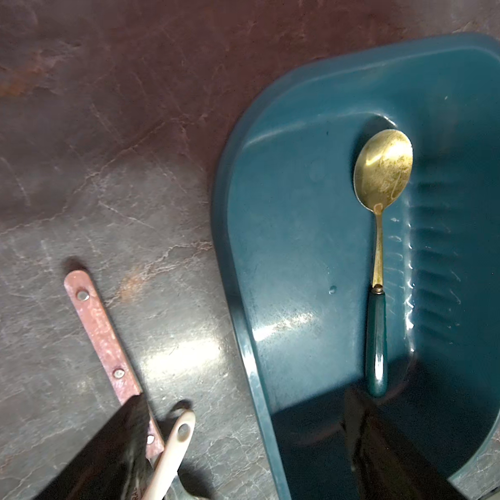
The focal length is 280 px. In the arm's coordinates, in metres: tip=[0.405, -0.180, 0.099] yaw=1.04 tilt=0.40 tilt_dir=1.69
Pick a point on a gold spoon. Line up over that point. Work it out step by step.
Gold spoon: at (382, 169)
Spot straight below the gripper: (203, 304)
Offset right in the picture ≈ 0.116 m
Offset up in the picture ≈ 0.076 m
Picture right, in the arm's axes = (cos(yaw), sin(yaw)) = (cos(1.04), sin(1.04)) = (0.506, 0.862)
Picture up, in the arm's axes = (-sin(yaw), cos(yaw)) = (-0.862, 0.506)
Move = offset right × picture right + offset up × picture up = 0.116 × (0.506, 0.862) + 0.076 × (-0.862, 0.506) = (-0.007, 0.138) m
Target = tip + move = (0.405, -0.180) + (-0.007, 0.138) = (0.398, -0.042) m
Distance to move = √((-0.007)² + 0.138²) = 0.138 m
Already lined up (within 0.02 m)? 0.138 ≥ 0.02, so no
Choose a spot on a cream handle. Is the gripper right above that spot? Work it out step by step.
Cream handle: at (180, 438)
Spot straight below the gripper: (203, 304)
Offset right in the picture ≈ -0.019 m
Offset up in the picture ≈ -0.078 m
Picture right, in the arm's axes = (cos(yaw), sin(yaw)) = (cos(1.04), sin(1.04)) = (0.506, 0.862)
Picture up, in the arm's axes = (-sin(yaw), cos(yaw)) = (-0.862, 0.506)
Move = offset right × picture right + offset up × picture up = -0.019 × (0.506, 0.862) + (-0.078) × (-0.862, 0.506) = (0.058, -0.056) m
Target = tip + move = (0.405, -0.180) + (0.058, -0.056) = (0.463, -0.236) m
Distance to move = √(0.058² + (-0.056)²) = 0.081 m
Lined up (within 0.02 m)? 0.081 ≥ 0.02, so no
